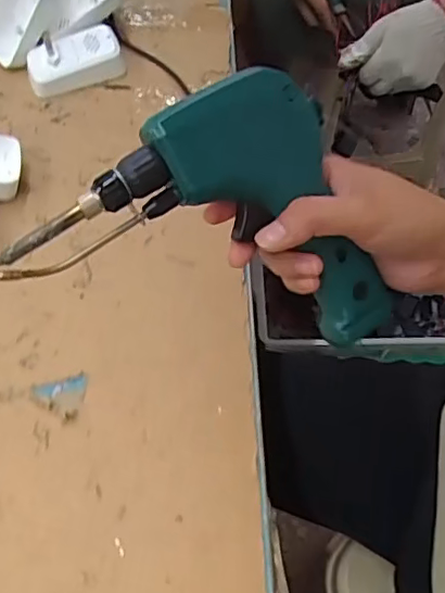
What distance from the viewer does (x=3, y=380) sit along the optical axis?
0.422m

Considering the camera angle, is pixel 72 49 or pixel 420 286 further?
pixel 72 49

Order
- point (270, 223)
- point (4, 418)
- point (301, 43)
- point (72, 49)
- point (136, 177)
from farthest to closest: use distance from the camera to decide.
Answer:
point (301, 43) → point (72, 49) → point (4, 418) → point (270, 223) → point (136, 177)

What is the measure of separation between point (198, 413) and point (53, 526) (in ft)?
0.379

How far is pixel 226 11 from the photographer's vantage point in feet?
2.037

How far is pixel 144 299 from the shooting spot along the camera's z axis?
457mm

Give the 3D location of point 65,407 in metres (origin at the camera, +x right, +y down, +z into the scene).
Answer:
(-0.108, 0.076, 0.408)

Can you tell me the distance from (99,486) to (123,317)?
0.125 metres

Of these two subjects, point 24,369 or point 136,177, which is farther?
point 24,369

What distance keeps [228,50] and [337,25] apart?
0.404 metres

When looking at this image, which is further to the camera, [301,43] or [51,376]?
[301,43]

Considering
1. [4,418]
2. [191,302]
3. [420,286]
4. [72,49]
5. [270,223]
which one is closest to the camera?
[270,223]

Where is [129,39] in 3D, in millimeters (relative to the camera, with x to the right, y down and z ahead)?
(-94, -260, 600)

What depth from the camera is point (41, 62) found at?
0.563 metres

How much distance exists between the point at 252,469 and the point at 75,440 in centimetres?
11.8

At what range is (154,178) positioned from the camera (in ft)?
0.984

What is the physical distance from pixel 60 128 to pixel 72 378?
0.255 m

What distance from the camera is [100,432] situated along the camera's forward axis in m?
0.399

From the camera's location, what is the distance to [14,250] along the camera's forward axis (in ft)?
0.911

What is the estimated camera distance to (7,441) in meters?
0.399

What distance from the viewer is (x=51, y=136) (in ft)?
1.788

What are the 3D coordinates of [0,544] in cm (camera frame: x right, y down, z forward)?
(-13.7, 15.3, 36.5)

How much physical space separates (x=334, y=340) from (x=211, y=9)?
426 mm
